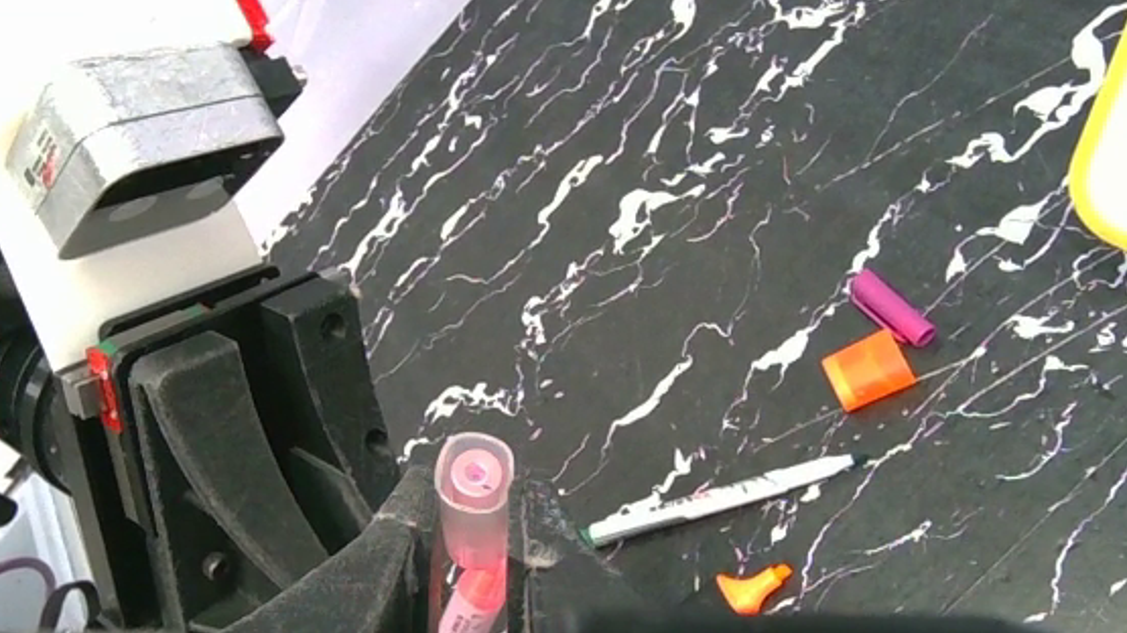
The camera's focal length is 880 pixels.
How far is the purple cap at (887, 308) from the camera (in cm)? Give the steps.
Physical span ≈ 4.3 cm
Edge pixels: (853, 278), (928, 343)
Span in pixels = √((928 - 853)² + (343 - 278)²) = 99 px
Distance = focal length × physical span / span in pixels = 880 × 4.3 / 99 = 38.2 cm
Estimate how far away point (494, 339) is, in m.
0.504
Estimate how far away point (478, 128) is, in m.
0.580
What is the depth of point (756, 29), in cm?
48.6
